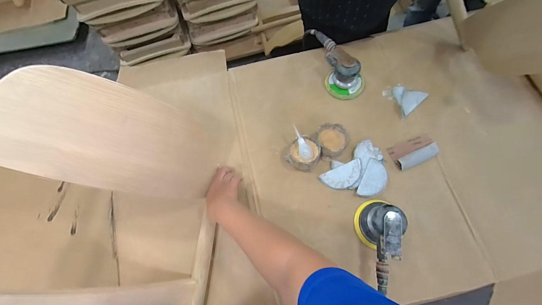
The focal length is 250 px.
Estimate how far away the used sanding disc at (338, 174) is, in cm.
64.1
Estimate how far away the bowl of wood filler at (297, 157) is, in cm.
64.1
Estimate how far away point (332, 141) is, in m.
0.64
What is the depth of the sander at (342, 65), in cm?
72.2
